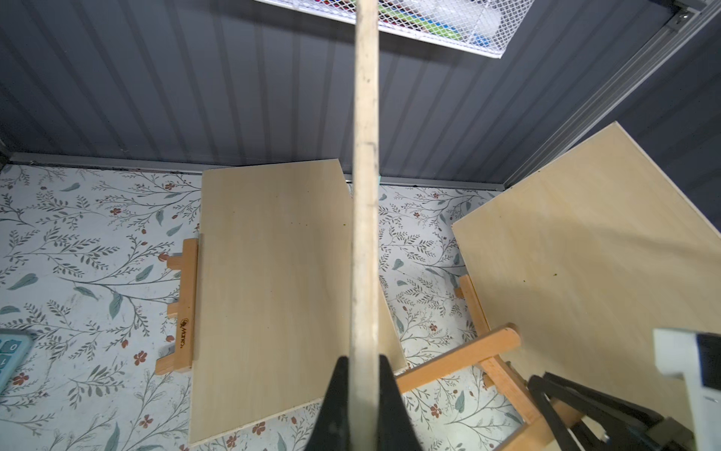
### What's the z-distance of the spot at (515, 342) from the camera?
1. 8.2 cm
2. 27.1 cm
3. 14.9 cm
2.

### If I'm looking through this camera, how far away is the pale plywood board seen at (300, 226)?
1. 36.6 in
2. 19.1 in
2.

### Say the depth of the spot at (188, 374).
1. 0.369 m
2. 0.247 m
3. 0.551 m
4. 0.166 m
1.

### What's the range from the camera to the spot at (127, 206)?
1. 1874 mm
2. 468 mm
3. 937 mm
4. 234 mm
2.

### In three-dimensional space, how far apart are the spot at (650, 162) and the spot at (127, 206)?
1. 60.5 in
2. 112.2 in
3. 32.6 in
3.

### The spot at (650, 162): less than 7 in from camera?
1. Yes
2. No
2.

